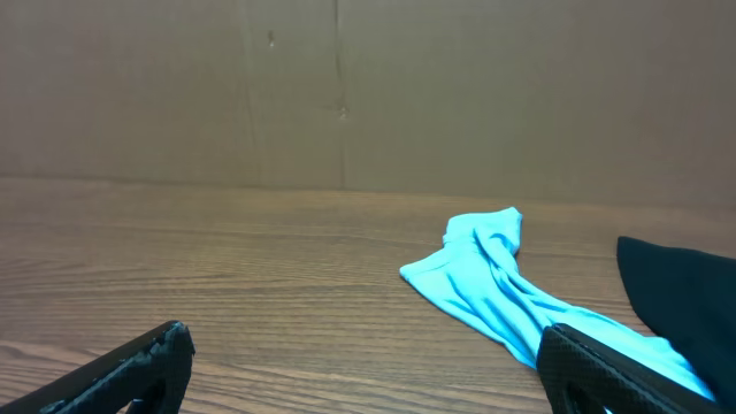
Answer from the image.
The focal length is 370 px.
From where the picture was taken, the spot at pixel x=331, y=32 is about 54.0 cm away.
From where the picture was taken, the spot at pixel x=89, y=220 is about 55.1 cm away.
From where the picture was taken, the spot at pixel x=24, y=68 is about 62.3 cm away.
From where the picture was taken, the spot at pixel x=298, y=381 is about 29.8 cm away.
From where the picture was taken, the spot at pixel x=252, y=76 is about 58.1 cm away.
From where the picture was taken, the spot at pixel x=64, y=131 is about 66.8 cm away.
